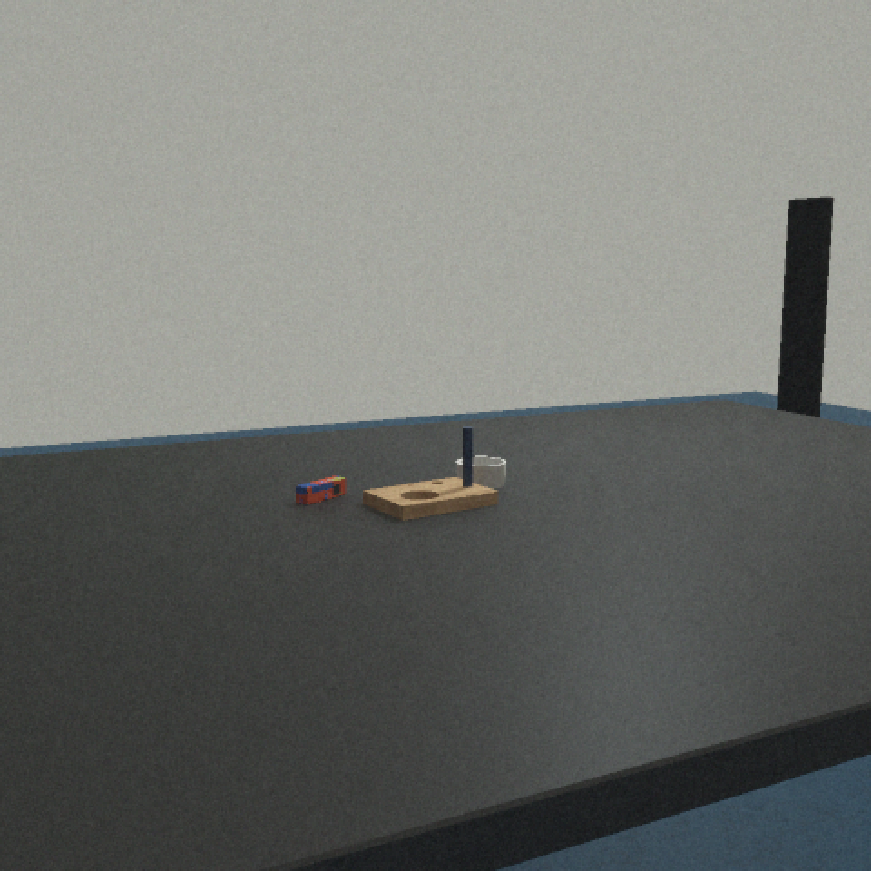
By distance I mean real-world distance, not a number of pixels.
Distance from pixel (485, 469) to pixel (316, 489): 6 inches
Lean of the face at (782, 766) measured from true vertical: 0 deg
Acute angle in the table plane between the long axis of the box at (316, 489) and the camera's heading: 37 deg
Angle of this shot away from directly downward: 80 deg
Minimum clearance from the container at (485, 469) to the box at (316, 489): 4 inches
